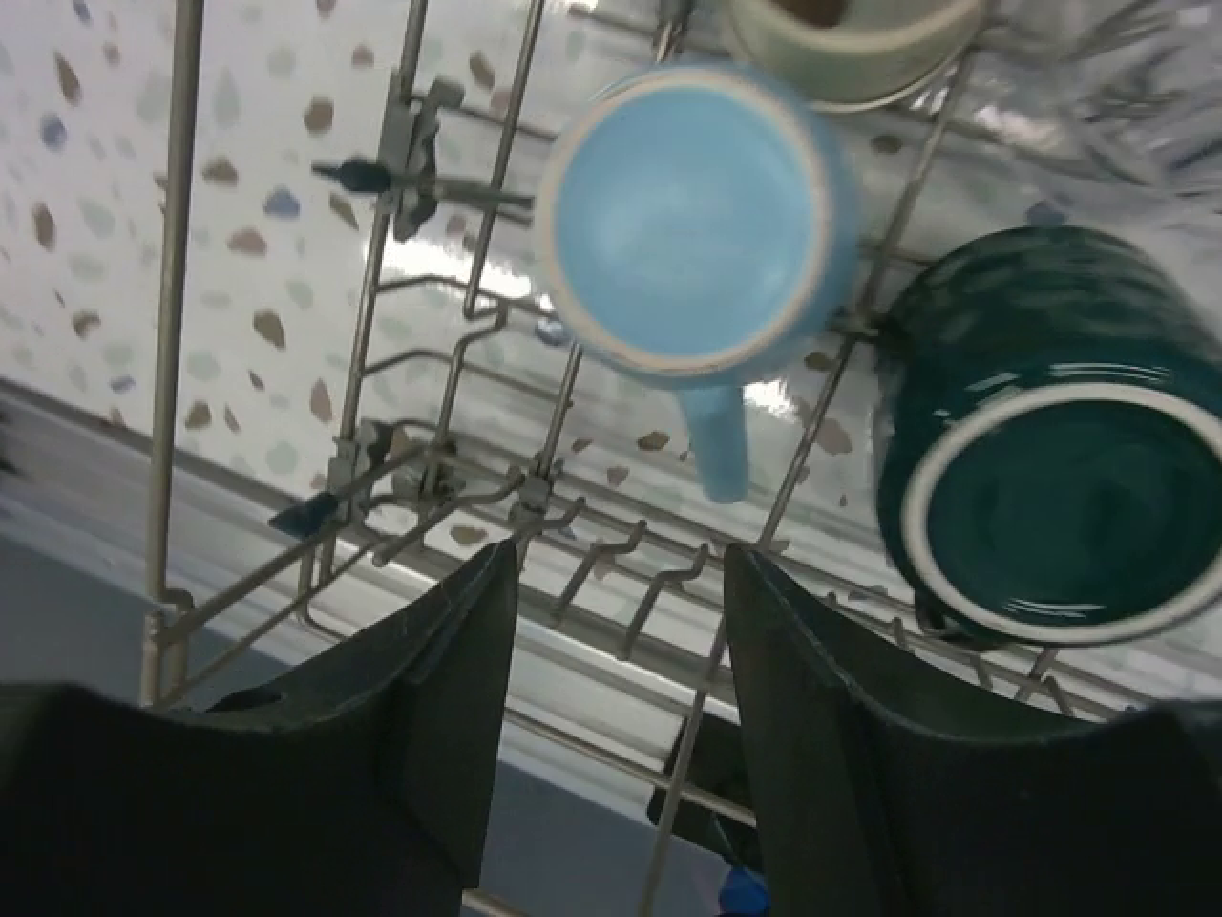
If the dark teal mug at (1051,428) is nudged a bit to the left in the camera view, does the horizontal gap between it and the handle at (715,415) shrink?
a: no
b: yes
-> b
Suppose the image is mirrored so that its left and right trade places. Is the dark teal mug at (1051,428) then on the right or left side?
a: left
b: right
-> a
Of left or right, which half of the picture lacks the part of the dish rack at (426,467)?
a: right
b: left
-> a
